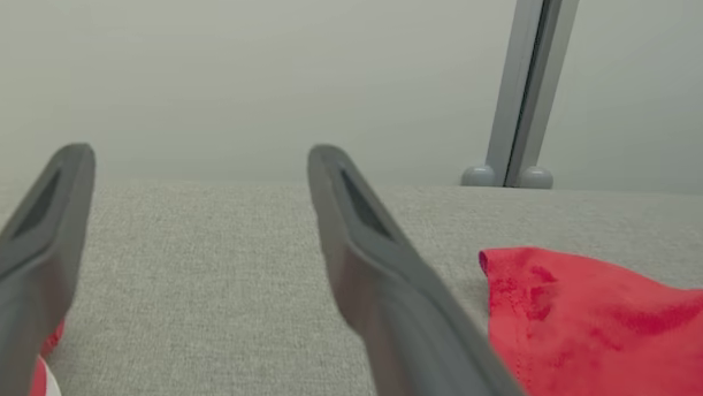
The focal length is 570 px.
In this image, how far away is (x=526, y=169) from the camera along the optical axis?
792mm

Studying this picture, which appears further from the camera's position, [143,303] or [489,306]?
[489,306]

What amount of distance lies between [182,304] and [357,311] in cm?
24.6

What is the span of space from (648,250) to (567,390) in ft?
0.563

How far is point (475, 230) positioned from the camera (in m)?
0.409

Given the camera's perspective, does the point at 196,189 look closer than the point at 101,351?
No

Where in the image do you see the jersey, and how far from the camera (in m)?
(692, 394), 0.286 m

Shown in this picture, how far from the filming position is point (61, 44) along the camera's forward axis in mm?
633

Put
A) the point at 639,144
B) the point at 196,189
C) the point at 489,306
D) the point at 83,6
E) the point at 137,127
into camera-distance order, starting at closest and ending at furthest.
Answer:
the point at 489,306 < the point at 196,189 < the point at 83,6 < the point at 137,127 < the point at 639,144

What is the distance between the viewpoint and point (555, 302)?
1.012 feet

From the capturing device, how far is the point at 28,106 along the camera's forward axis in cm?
66.9

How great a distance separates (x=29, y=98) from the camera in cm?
66.3

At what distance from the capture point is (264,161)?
0.746 metres

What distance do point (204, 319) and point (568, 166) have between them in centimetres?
61.6

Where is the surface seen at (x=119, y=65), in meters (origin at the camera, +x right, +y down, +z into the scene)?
(-0.287, -0.164, 0.656)

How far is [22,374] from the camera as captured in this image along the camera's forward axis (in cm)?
6.7

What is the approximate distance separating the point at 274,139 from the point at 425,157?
7.65 inches

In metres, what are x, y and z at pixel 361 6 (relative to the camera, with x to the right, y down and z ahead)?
(0.015, -0.222, 0.655)
